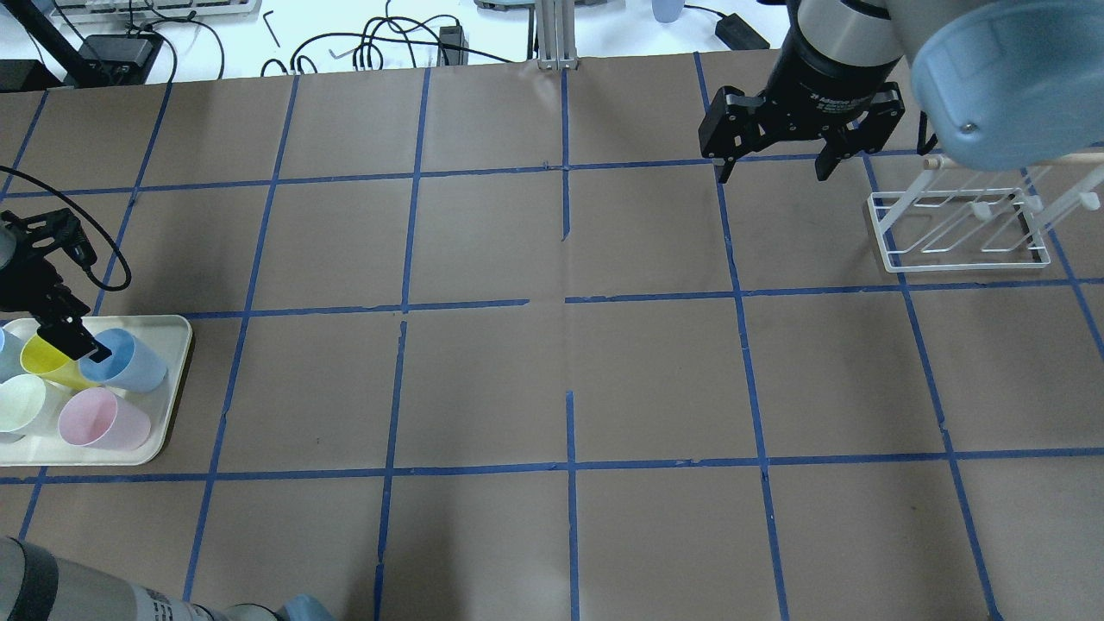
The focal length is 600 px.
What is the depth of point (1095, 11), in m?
0.232
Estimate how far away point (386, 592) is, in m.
0.735
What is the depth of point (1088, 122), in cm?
25.2
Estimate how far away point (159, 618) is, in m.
0.400
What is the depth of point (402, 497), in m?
0.779
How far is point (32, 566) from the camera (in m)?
0.336
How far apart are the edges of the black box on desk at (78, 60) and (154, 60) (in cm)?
13.8
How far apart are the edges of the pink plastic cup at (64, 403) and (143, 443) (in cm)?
10.5
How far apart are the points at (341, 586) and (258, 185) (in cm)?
64.8
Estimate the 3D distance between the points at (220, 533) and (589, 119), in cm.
82.1
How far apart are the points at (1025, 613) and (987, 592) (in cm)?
4.3
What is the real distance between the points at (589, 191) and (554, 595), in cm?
58.2
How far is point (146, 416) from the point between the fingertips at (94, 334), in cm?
12.7
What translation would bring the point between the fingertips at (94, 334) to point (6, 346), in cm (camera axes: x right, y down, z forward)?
-13.1, 1.7, 1.5
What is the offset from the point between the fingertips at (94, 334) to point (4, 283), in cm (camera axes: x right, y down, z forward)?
0.8, -6.2, -14.0
